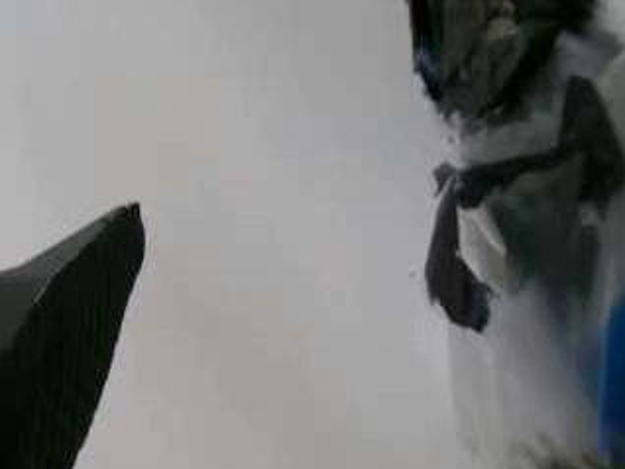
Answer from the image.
### Which has the larger distance to the camera, the spot at (x=378, y=173) or the spot at (x=500, y=309)? Answer in a sentence.
The spot at (x=378, y=173) is deeper.

### Depth reading at the spot at (x=437, y=69)? Measure in centimeters. Roughly is fine. Answer in a sentence.
That's 24 centimeters.

### How far does the spot at (x=352, y=316) lie from the point of view of this shot? Measure in centimeters. Roughly is fine. Tell me briefly.
Maybe 37 centimeters.

### distance the spot at (x=77, y=130) and the spot at (x=559, y=57)
Measure in centimeters. Roughly is fine. Answer in a sentence.
The distance is about 32 centimeters.

### camera to the spot at (x=278, y=140) distance pls
Measure in centimeters. Roughly is fine. Answer in a sentence.
I'd estimate 34 centimeters.

### Along the viewing direction, how far away is the spot at (x=77, y=130)? Measure in centimeters. Roughly is fine. Tell me briefly.
Roughly 42 centimeters.

### Depth reading at the spot at (x=559, y=57)? Measure in centimeters. Roughly is fine. Answer in a sentence.
It's about 22 centimeters away.

